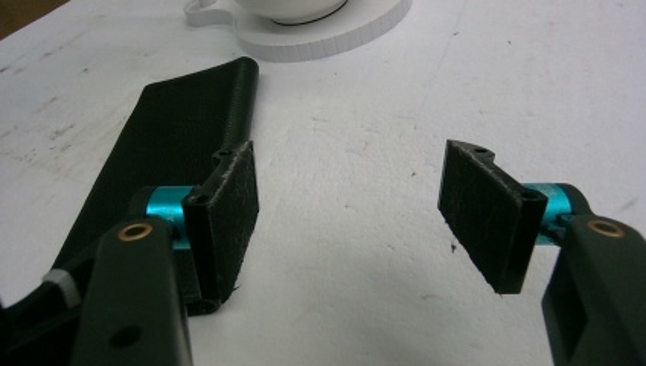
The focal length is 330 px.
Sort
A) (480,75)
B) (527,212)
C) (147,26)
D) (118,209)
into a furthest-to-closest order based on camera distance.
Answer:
(147,26) > (480,75) > (118,209) > (527,212)

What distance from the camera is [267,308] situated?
0.14m

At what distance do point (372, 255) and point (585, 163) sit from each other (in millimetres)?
108

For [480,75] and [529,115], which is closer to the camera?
[529,115]

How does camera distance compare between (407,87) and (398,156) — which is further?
(407,87)

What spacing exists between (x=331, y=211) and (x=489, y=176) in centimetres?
9.5

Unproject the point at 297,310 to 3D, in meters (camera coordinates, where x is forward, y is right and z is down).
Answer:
(0.140, -0.010, 0.054)

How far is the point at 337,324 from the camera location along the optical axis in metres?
0.13

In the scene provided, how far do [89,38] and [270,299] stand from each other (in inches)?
18.14

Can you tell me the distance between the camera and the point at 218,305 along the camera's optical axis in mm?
142

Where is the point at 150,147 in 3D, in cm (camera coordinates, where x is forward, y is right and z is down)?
(20.6, -10.8, -2.2)

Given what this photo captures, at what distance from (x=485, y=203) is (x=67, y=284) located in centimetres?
9.6

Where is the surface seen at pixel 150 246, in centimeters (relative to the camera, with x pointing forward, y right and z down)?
(6.5, -3.4, 1.3)

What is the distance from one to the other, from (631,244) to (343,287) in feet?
0.33

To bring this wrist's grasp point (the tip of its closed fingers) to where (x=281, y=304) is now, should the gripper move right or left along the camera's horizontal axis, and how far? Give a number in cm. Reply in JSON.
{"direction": "left", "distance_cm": 2.7}

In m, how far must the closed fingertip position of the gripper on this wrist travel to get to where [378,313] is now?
0.05

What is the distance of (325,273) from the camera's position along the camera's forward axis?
0.484 ft

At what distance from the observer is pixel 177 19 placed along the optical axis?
1.298 feet

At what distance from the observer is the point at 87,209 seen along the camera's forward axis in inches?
7.16

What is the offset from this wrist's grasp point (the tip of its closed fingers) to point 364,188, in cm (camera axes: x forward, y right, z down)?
(6.0, 1.3, -0.4)

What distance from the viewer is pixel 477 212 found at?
8.7cm

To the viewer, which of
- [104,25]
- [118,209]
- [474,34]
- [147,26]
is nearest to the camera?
[118,209]

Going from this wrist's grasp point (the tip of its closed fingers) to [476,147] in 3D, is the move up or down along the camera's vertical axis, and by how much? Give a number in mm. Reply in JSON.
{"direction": "up", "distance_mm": 17}

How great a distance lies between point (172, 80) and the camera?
25.6 cm

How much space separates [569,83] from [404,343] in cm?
17.1

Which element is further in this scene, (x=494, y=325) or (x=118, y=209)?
(x=118, y=209)

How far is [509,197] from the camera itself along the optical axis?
7.4 cm
